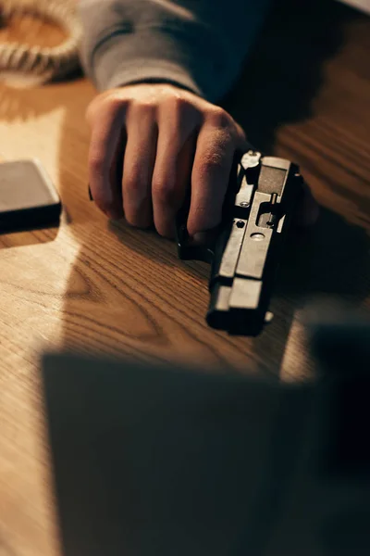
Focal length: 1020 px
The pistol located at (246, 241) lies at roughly 21.8 in from the camera.
